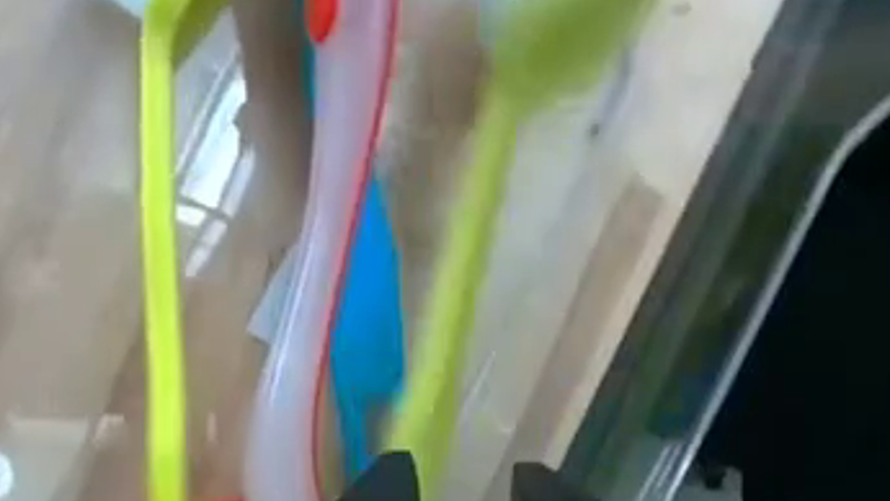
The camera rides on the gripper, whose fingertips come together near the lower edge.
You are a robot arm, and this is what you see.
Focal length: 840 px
What's the fingertip-to-target distance if the target is the blue brush in centimetres?
10 centimeters
Is the slim yellow-green handle near (429, 409) at a distance of less than 7.6 centimeters from the tips of the gripper fingers?
no
